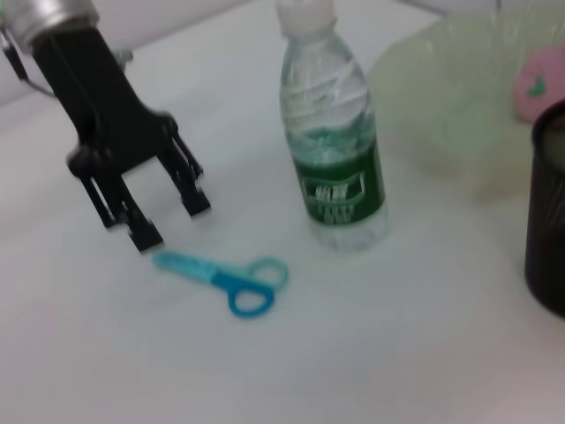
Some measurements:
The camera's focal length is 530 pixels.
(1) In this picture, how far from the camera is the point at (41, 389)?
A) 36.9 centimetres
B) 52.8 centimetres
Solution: A
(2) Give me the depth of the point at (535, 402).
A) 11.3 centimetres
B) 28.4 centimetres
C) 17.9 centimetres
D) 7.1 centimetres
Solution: B
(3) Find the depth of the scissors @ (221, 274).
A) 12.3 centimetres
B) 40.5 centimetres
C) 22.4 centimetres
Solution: B
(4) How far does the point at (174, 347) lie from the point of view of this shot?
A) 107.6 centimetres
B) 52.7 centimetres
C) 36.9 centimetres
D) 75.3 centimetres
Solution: C
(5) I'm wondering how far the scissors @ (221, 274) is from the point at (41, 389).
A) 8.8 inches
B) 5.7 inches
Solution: B
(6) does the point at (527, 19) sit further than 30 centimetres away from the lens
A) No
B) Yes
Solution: B
